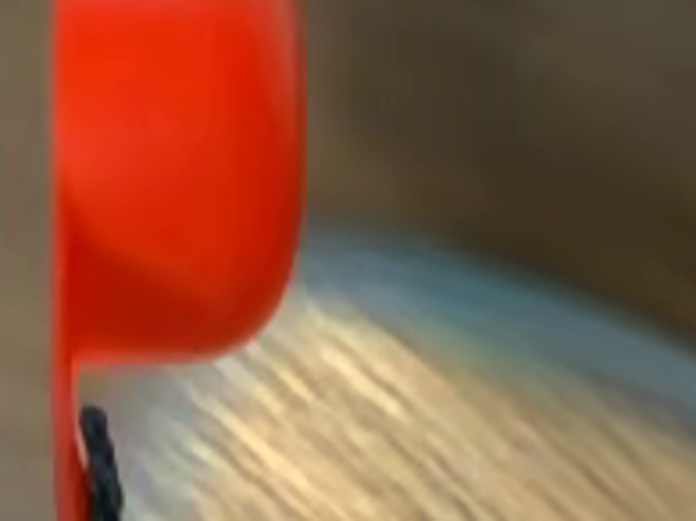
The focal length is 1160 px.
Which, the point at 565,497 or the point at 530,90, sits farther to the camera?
the point at 530,90

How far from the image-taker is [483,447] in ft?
0.961

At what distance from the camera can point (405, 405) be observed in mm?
289

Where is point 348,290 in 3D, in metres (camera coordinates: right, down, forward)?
(-0.001, 0.007, 0.281)

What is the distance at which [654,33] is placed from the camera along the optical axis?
1.244ft

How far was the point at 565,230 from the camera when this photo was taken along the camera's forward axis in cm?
36.0

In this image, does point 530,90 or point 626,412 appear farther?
point 530,90

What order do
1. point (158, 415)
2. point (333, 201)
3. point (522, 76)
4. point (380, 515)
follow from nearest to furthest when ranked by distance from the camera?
point (158, 415) → point (380, 515) → point (333, 201) → point (522, 76)

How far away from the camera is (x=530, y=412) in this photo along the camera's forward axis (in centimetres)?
29.6

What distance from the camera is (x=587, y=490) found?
296 mm

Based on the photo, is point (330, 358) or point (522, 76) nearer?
point (330, 358)

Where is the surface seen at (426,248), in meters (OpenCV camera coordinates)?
(0.021, -0.003, 0.348)

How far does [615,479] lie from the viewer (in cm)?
29.7

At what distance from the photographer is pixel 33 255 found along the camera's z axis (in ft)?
1.048

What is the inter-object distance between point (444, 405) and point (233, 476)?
0.056 metres

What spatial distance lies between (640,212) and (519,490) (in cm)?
11.0

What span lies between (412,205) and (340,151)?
2.6 cm

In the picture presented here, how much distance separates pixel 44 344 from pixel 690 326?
18.6 centimetres

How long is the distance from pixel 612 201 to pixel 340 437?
0.128 meters

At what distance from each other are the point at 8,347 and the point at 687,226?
20.0 cm

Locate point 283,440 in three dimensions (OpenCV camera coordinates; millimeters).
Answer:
(-15, 42, 275)

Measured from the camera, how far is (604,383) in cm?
29.2

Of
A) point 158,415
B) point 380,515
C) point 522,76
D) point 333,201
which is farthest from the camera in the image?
point 522,76
